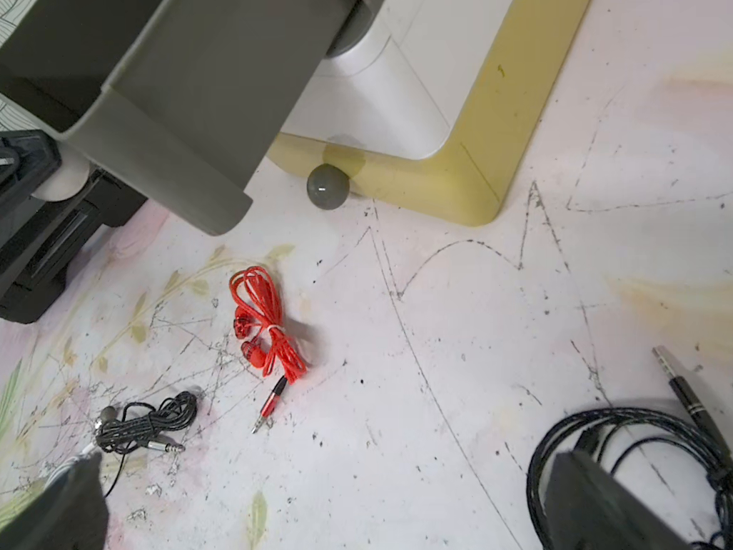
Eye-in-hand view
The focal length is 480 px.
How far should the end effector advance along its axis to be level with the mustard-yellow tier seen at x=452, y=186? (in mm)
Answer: 166 mm
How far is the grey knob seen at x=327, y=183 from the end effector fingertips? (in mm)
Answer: 224 mm
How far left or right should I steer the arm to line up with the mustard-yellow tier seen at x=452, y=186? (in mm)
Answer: Right: 65 mm
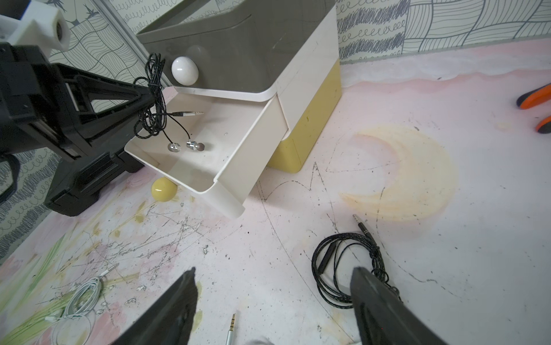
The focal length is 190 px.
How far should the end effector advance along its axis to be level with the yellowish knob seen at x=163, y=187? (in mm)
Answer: 134 mm
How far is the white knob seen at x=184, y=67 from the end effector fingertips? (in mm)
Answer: 222 mm
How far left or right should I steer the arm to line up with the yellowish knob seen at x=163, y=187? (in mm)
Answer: Left: 133 mm
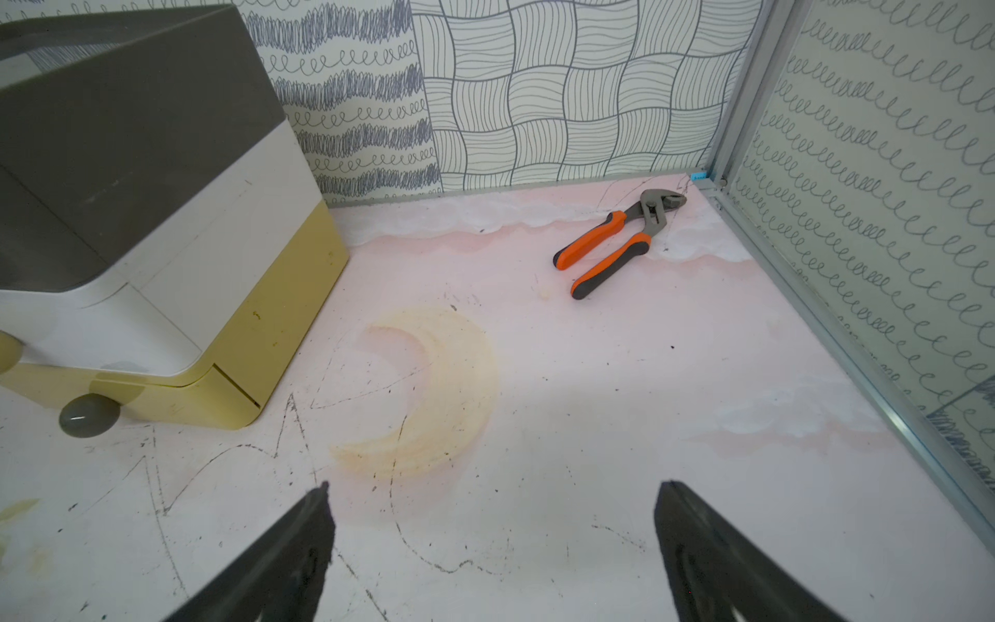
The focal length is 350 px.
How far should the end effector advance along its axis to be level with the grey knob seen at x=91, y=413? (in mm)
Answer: 119 mm
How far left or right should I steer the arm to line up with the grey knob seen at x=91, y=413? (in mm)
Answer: Left: 280 mm
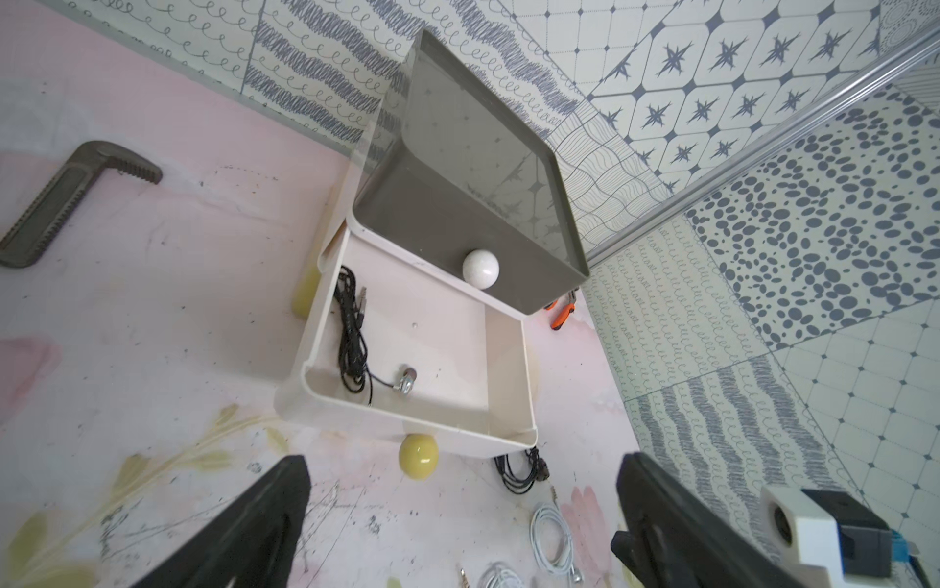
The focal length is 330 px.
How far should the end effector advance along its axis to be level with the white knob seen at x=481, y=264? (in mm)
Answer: 167 mm
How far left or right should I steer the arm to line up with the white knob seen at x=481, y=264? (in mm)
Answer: Right: 13 mm
